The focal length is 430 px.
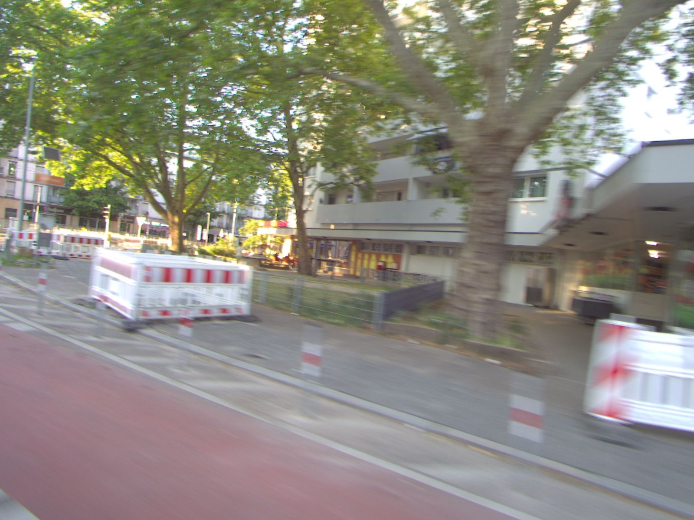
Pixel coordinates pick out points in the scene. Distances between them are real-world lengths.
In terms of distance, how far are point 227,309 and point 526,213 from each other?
16946 millimetres

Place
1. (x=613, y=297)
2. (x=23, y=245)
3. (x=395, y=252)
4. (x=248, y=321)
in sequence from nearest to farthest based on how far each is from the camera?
(x=248, y=321), (x=613, y=297), (x=23, y=245), (x=395, y=252)

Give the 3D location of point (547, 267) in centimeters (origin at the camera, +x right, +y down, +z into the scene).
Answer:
(908, 32, 1920)

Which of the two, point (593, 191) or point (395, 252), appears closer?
point (593, 191)

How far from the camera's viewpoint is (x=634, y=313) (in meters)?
12.1

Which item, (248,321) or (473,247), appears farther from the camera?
(248,321)

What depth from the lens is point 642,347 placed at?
468 cm

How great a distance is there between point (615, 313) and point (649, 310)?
87cm

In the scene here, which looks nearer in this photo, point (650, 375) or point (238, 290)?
point (650, 375)

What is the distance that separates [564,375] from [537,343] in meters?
1.83

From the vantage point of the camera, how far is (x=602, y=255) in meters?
18.7

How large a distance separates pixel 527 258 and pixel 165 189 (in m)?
22.1

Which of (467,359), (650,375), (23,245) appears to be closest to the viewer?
(650,375)

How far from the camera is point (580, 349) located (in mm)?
8777

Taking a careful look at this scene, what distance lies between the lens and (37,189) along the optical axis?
63.7 m

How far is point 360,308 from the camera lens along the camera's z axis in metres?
9.18

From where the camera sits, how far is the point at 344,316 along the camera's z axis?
965 centimetres

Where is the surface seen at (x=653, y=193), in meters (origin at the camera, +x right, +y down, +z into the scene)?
(4.79, -0.99, 6.64)

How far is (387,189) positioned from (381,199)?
3.87ft

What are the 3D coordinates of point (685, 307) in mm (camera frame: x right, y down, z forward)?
(6917, 921, 8611)

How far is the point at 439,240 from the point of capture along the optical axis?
22.6m

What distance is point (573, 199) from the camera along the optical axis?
10.1m

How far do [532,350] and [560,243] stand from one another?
10.2m
